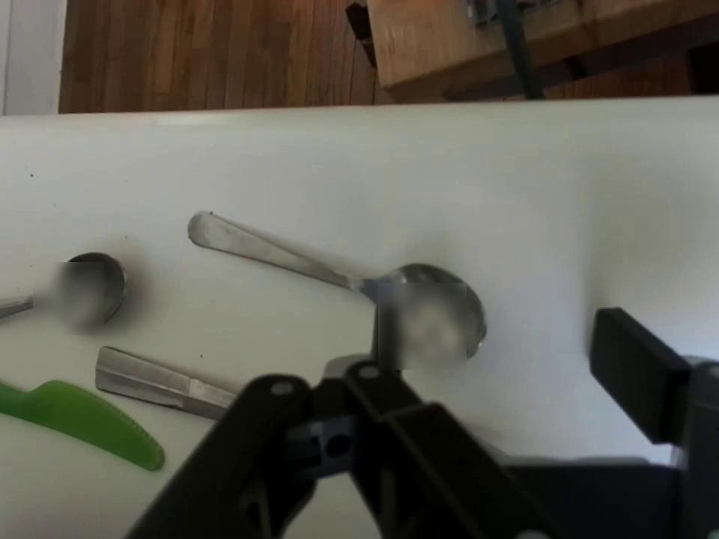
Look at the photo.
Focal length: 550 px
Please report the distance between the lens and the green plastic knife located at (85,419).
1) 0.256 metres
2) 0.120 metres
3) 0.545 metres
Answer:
1
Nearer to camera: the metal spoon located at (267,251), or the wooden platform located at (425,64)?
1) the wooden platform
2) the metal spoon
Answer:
2
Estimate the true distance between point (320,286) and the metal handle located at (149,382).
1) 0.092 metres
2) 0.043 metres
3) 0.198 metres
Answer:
1
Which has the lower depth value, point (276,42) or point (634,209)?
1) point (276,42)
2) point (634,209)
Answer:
2
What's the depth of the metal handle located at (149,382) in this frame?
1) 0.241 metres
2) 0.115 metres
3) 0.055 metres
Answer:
1
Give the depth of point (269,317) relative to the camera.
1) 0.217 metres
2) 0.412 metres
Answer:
1
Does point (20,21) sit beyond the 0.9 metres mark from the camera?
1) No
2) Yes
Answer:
2
